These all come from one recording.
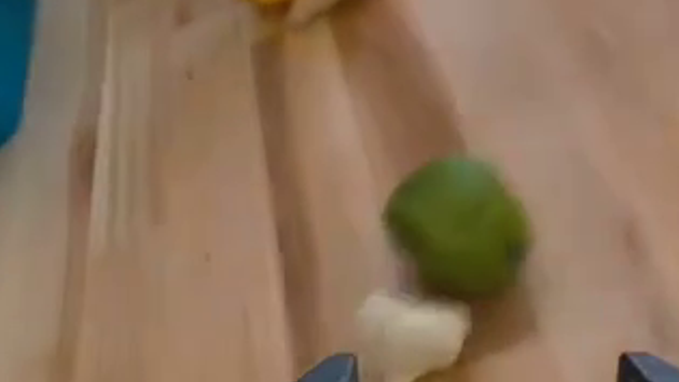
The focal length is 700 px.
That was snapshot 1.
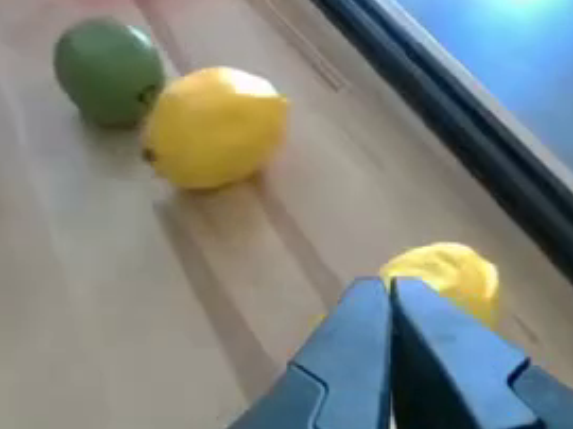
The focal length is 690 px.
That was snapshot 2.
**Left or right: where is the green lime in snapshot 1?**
right

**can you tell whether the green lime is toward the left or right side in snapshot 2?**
left

